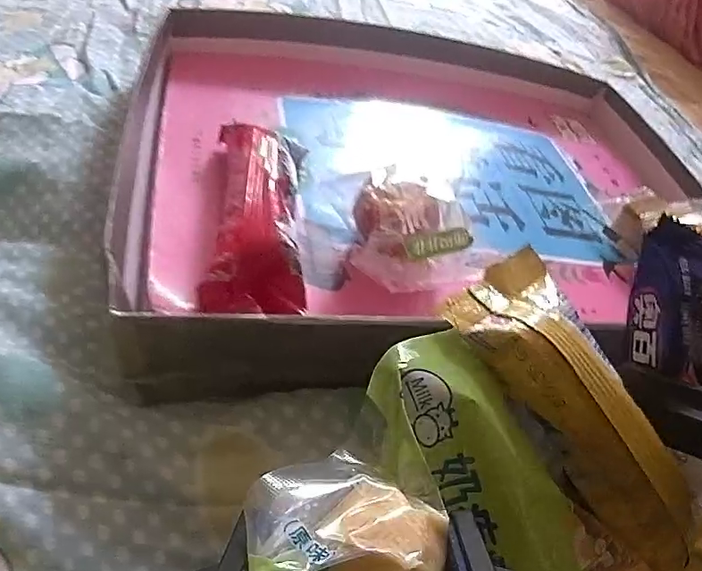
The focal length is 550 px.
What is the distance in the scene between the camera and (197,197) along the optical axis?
8.14 inches

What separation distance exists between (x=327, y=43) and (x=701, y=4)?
27.45 inches

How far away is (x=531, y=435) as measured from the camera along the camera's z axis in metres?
0.125

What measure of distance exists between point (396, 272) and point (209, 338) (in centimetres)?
6.4

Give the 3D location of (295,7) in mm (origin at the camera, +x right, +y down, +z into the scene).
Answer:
(-41, -209, 374)

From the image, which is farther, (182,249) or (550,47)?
(550,47)

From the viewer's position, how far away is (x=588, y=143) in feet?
1.106

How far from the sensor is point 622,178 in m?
0.318

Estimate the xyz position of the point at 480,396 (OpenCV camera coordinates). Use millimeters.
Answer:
(29, 24, 119)

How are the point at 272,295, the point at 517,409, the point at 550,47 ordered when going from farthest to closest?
1. the point at 550,47
2. the point at 272,295
3. the point at 517,409

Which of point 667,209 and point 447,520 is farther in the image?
point 667,209

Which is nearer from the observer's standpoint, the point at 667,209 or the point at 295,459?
the point at 295,459

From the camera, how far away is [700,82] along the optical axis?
2.053 feet

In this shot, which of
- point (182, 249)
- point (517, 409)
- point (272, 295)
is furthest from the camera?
point (182, 249)

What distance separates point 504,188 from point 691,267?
0.138 metres

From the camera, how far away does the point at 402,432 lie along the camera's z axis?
4.73 inches

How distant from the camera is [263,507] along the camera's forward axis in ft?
0.348

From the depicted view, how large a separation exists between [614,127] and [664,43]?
1.762ft

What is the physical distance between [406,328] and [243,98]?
0.568ft

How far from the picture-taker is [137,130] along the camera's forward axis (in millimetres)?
197

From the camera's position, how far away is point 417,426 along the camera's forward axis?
0.118 metres

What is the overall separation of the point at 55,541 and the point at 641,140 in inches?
14.94

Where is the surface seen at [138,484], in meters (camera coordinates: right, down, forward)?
(-0.053, 0.048, 0.124)
